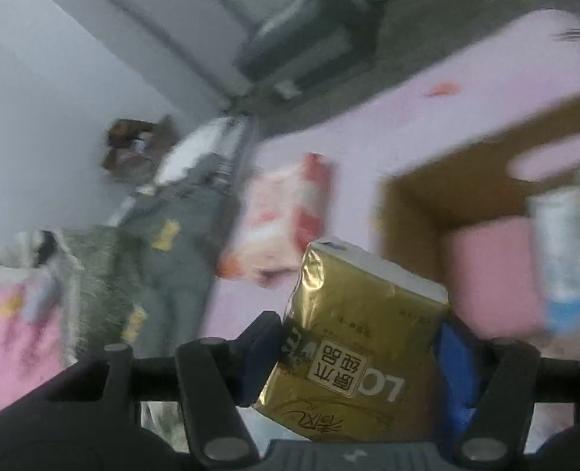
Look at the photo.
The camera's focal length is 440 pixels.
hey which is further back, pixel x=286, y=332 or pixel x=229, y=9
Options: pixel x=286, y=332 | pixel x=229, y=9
pixel x=229, y=9
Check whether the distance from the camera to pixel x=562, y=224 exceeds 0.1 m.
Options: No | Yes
Yes
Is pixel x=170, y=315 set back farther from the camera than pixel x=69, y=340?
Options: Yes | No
No
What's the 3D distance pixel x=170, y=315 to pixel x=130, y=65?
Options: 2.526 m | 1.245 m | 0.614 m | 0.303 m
2.526 m
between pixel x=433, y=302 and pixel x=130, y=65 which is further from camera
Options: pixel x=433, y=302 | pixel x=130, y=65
pixel x=130, y=65
